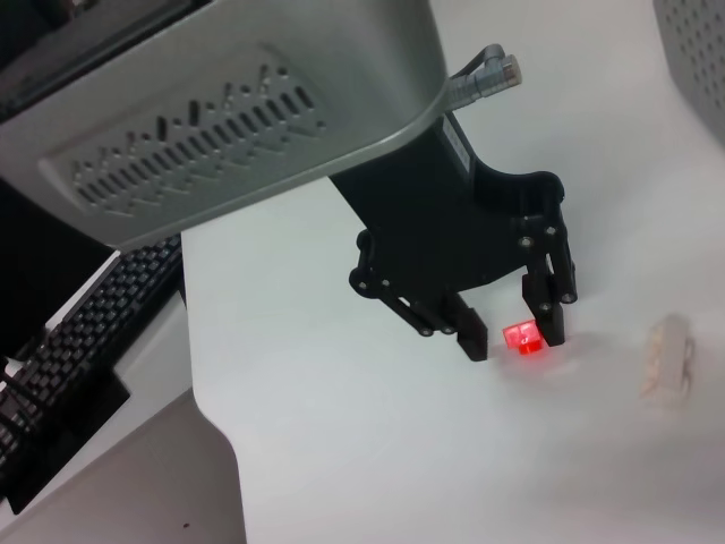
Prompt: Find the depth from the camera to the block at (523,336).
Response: It's about 306 millimeters away.

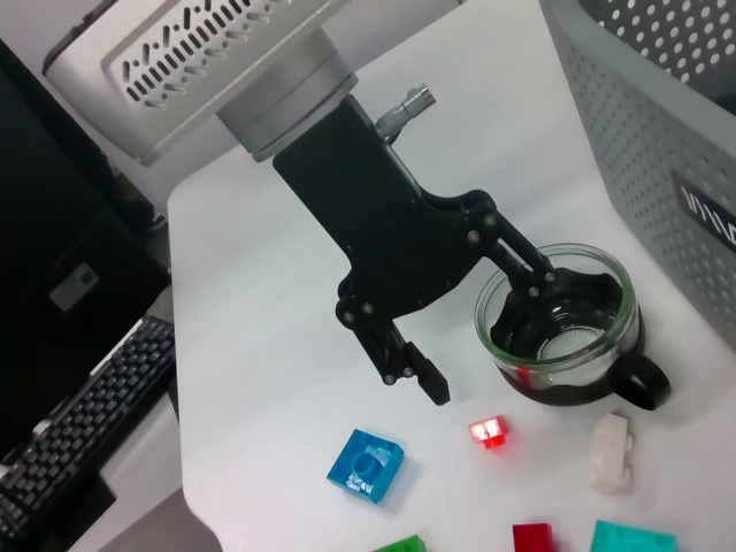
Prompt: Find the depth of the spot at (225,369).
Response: It's about 497 millimeters away.

